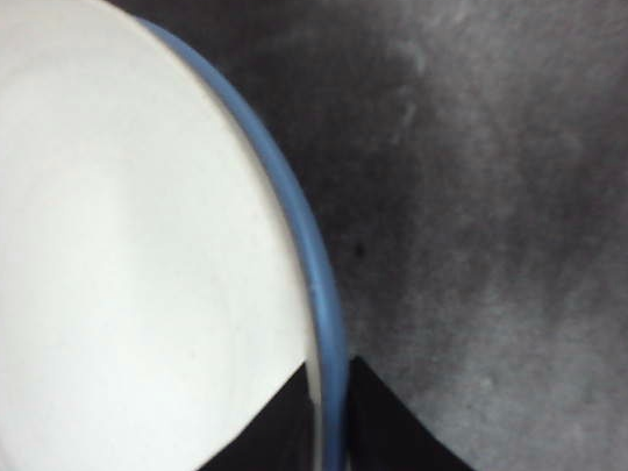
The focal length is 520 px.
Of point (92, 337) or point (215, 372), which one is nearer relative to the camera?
point (215, 372)

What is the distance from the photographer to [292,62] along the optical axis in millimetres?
167

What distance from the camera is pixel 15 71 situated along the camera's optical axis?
16.4 centimetres

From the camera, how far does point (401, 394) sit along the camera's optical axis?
0.161 m

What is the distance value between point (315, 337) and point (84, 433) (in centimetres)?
12.4

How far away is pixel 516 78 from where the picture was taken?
14.1 centimetres

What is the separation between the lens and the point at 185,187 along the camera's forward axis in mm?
146

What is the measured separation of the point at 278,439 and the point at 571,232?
0.098m

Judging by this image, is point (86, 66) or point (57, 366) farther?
point (57, 366)

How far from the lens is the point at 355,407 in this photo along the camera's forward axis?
0.098m

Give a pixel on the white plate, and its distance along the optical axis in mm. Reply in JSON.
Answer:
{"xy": [101, 264], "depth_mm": 174}

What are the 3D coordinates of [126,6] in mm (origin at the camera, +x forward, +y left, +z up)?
(192, 67, 82)

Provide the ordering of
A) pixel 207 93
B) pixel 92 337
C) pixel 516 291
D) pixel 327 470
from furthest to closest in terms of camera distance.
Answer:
1. pixel 92 337
2. pixel 516 291
3. pixel 207 93
4. pixel 327 470

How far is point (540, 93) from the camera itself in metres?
0.139

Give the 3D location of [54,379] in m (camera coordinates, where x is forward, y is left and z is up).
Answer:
(0.190, 0.093, -0.052)

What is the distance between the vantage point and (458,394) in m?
0.154

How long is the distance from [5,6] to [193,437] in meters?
0.133

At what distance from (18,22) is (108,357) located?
104 mm
